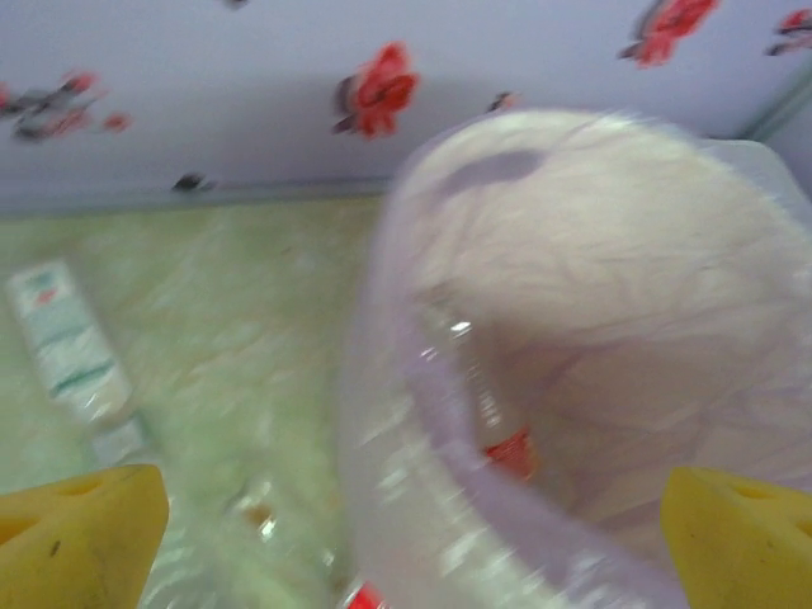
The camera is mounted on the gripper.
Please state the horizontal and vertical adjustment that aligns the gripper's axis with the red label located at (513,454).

The alignment correction needed for the red label located at (513,454) in the gripper's own frame is 7.8 centimeters to the right and 21.9 centimeters down.

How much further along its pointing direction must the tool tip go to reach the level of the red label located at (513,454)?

The forward distance from the fingertips along the tool axis to the red label located at (513,454) is 21.4 centimeters.

